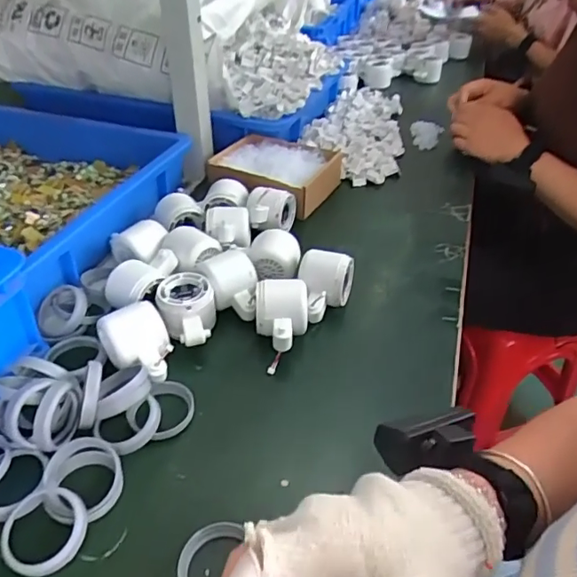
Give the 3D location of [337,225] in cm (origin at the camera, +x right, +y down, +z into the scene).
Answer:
(7.3, -9.4, 77.3)

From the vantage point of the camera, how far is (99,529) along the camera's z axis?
39.5cm

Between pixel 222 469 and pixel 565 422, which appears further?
pixel 222 469

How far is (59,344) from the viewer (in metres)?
0.527

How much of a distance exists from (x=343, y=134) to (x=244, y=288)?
1.732 ft

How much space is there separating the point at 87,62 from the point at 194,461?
768 mm

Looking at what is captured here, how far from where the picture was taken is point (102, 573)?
0.378 m

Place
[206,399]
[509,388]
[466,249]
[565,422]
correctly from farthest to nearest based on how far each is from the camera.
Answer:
1. [509,388]
2. [466,249]
3. [206,399]
4. [565,422]

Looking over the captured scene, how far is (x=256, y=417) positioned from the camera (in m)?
0.483

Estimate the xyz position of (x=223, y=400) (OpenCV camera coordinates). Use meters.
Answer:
(-0.061, 0.106, 0.491)

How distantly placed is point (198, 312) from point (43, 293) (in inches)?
7.57

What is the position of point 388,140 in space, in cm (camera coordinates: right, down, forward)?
(19.5, -28.8, 101.8)

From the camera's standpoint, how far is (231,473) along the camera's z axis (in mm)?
440

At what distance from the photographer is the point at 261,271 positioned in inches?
23.88

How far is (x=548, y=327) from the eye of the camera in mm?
969

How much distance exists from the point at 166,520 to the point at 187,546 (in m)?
0.034

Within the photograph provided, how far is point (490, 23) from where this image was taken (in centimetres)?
208.2

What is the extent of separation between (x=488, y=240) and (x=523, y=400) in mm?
973

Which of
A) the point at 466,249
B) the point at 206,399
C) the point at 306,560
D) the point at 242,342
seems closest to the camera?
the point at 306,560

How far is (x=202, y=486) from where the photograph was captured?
0.429 m

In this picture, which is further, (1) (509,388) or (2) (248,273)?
(1) (509,388)

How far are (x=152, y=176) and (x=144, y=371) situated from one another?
344mm

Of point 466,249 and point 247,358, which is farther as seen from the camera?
point 466,249
